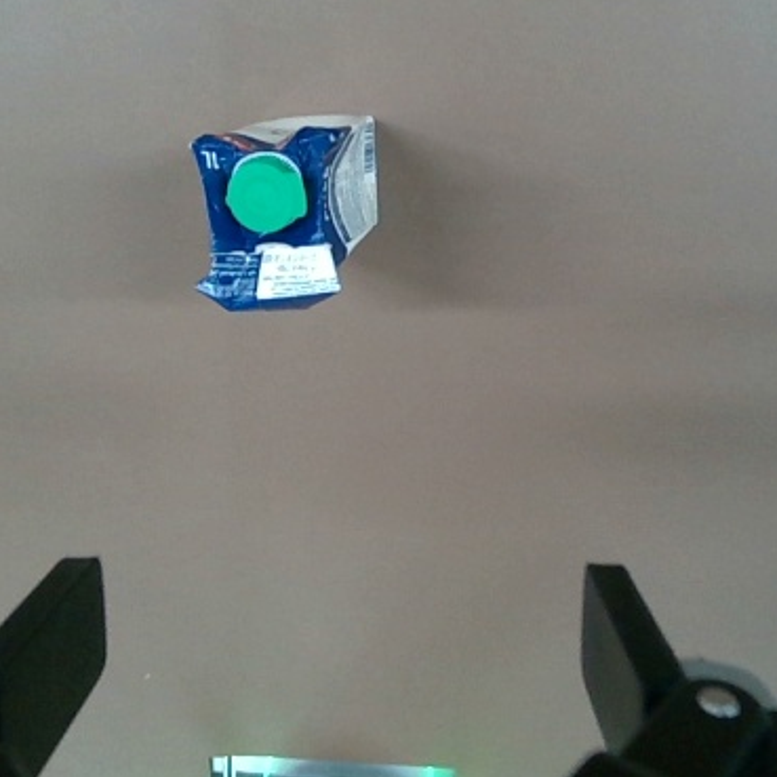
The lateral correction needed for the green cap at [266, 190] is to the left.
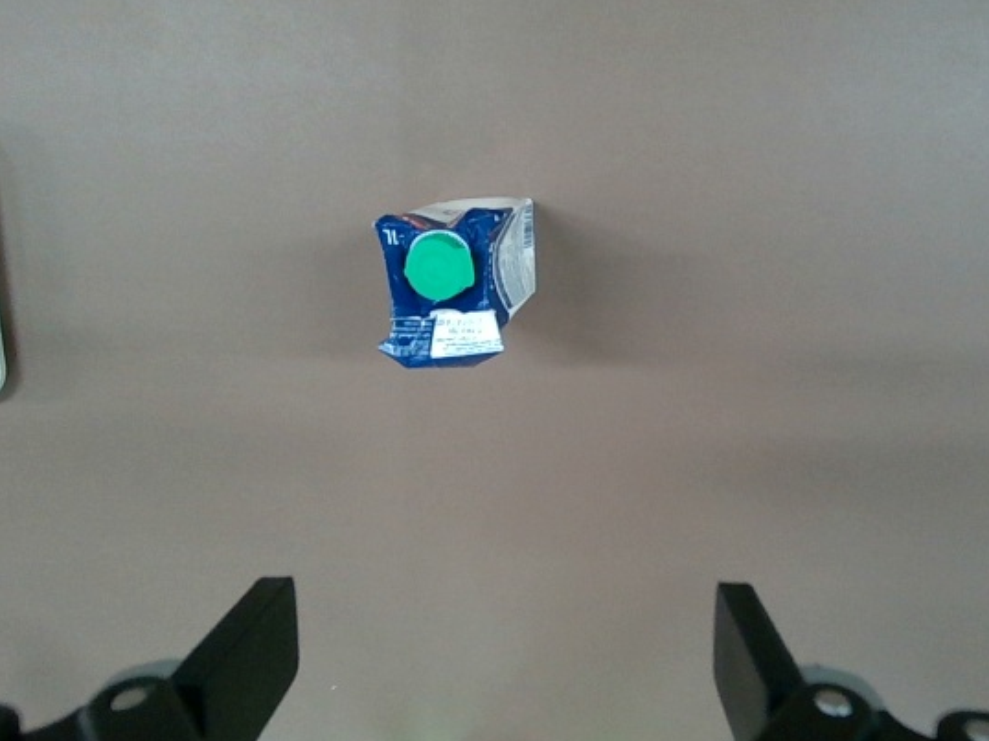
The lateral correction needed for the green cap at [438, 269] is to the left.
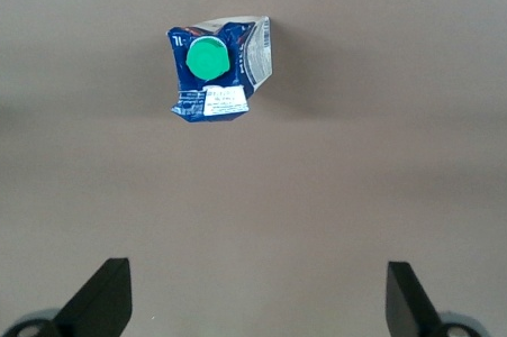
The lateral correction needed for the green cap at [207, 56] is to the left.
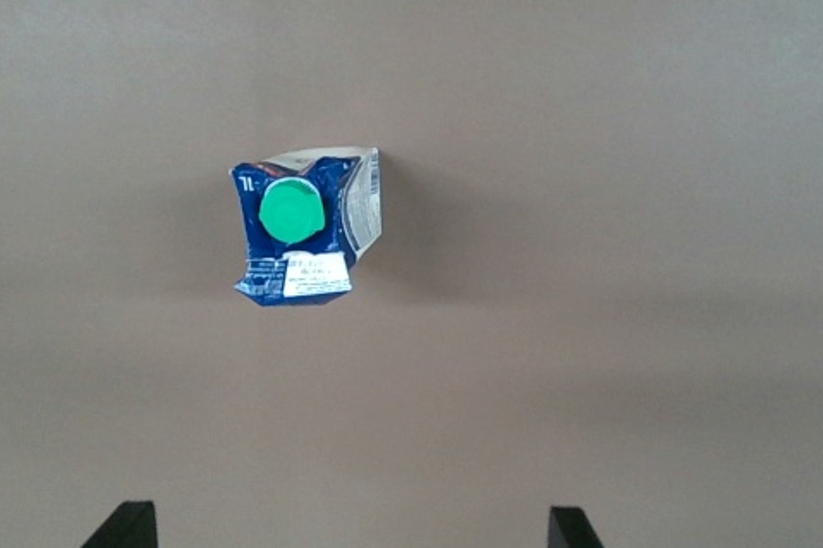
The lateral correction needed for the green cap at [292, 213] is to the left.
